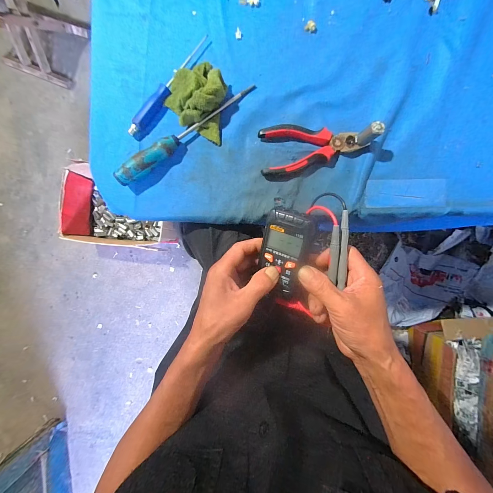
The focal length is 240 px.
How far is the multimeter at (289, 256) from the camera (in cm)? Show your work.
Edge pixels: (303, 213), (283, 296)
Real span ~ 10.7 cm
Span in pixels = sqrt((303 - 283)**2 + (296 - 213)**2) = 85 px
Depth = focal length * real span / span in pixels = 240 * 10.7 / 85 = 30.2 cm
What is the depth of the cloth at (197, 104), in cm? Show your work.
Edge pixels: (208, 62), (208, 141)
Real span ~ 11.8 cm
Span in pixels = 141 - 62 = 79 px
Depth = focal length * real span / span in pixels = 240 * 11.8 / 79 = 35.8 cm
